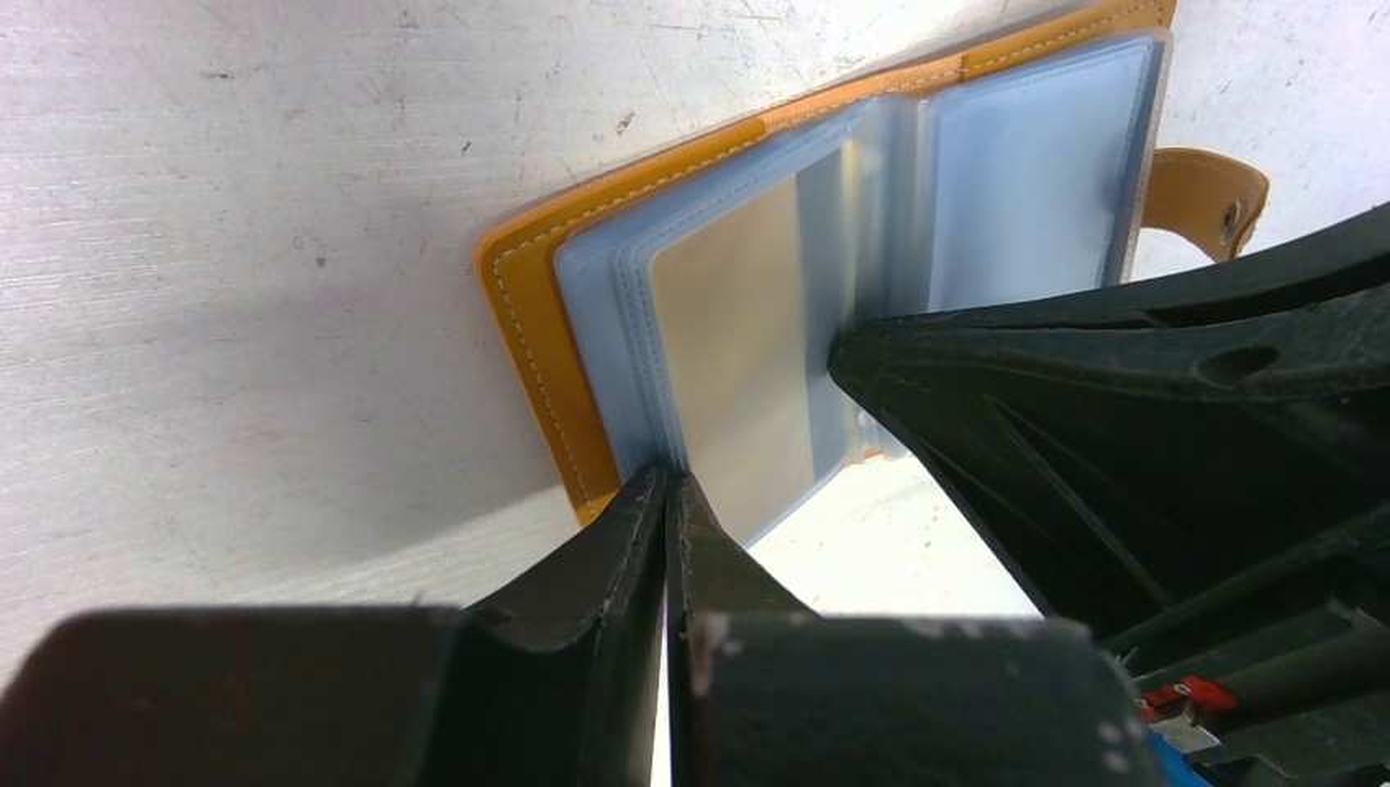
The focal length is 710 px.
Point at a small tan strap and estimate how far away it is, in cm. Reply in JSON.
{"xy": [1203, 204], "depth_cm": 16.6}
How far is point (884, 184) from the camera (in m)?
0.15
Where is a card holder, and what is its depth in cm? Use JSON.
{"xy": [895, 212], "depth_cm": 15.0}
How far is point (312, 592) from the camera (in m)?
0.13
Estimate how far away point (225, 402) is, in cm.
10.9
